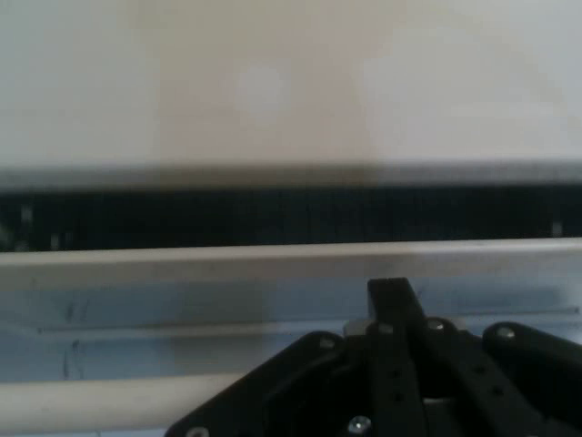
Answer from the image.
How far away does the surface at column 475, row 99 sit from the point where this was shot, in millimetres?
200 millimetres
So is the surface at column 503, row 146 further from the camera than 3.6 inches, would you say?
yep
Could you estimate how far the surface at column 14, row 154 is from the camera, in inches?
7.3 inches
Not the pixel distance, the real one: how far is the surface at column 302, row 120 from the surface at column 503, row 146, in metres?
0.071 metres
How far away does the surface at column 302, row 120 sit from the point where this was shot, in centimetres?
19.4 centimetres
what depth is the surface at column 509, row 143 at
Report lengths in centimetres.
19.5 centimetres
